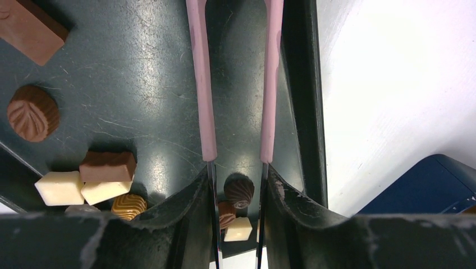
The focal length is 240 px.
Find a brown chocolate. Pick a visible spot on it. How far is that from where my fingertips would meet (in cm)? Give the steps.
Where the fingertips would meet: pixel (238, 165), depth: about 14.9 cm
Brown chocolate: pixel (32, 109), depth: about 14.5 cm
Ahead = object depth - fingertip depth = 14.5 - 14.9 = -0.4 cm
Right of the fingertips: about -12.5 cm
Down from the fingertips: about -3.4 cm
Straight-line distance = sqrt(ahead^2 + right^2 + down^2) = sqrt((-0.4)^2 + (-12.5)^2 + (-3.4)^2) = 13.0 cm
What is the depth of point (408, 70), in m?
0.187
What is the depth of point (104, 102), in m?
0.165
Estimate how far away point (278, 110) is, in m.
0.191
